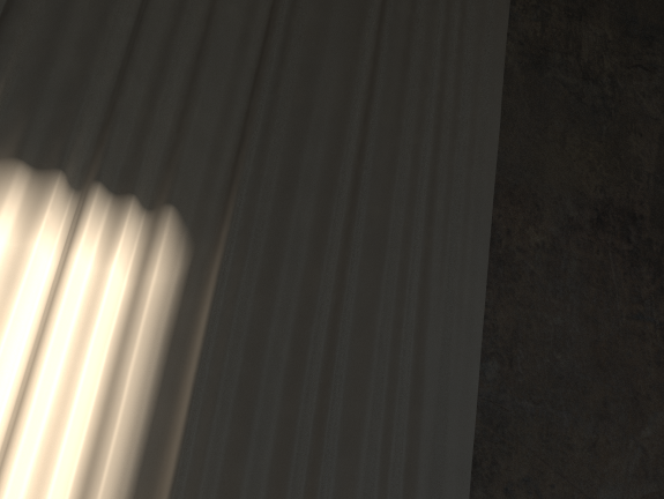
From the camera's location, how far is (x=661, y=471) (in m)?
6.13

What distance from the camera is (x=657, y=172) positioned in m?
7.38

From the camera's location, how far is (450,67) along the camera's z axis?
22.5 ft

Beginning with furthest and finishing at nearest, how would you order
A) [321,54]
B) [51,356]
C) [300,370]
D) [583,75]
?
[583,75] → [321,54] → [300,370] → [51,356]

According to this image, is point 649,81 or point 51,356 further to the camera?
point 649,81

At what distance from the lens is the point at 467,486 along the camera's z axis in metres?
5.46

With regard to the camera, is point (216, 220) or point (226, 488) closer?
point (226, 488)

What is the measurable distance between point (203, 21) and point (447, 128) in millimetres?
1641

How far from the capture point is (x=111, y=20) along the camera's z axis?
602 centimetres

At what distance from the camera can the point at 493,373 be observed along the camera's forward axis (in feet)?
19.8

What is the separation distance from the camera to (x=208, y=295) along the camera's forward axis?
5.40 m

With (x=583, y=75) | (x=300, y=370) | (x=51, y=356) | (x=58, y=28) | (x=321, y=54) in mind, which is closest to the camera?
(x=51, y=356)

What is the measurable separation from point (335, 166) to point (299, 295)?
895 millimetres

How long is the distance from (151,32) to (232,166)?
93 centimetres

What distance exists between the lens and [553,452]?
5.92 metres

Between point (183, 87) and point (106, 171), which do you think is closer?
point (106, 171)

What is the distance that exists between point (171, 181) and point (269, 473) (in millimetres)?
1684

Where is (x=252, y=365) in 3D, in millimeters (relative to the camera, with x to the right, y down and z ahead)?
(-414, 609, 5336)

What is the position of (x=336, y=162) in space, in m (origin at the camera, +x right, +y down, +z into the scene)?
(0.03, -0.52, 6.13)

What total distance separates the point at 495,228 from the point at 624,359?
120cm

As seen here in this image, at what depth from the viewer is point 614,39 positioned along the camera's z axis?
789cm

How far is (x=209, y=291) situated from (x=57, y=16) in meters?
1.83

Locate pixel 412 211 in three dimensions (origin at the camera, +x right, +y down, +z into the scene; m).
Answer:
(0.49, -0.23, 6.17)
